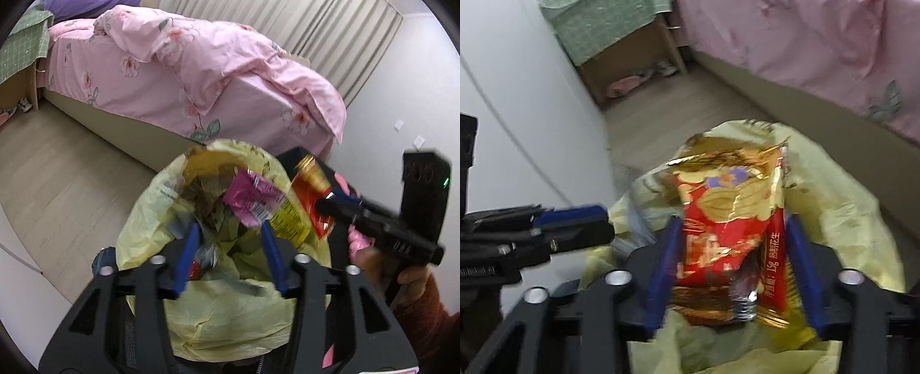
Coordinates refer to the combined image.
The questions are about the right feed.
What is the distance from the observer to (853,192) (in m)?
0.167

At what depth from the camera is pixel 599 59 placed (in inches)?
64.94

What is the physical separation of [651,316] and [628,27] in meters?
1.591

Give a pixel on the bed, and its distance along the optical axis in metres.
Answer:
(894,24), 0.294 metres

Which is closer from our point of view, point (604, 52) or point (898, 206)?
point (898, 206)

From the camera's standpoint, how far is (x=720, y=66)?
1.236 metres

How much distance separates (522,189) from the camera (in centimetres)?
50.8

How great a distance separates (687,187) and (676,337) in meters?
0.119

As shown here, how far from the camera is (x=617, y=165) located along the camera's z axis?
52.07 inches

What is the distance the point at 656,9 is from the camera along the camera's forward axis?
1.202 meters

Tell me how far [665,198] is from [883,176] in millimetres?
525

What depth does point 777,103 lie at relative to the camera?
2.941 feet

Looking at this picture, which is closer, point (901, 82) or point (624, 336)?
point (624, 336)

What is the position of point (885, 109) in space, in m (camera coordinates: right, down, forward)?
(0.355, -0.135, 0.424)

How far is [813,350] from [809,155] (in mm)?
125

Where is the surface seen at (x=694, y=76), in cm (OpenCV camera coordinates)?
(1.5, -63.3, 158.3)

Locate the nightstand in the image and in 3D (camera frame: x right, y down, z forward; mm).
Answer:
(621,34), at (-400, -805, 1377)

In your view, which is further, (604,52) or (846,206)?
(604,52)

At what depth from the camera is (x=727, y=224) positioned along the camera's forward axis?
12.5cm
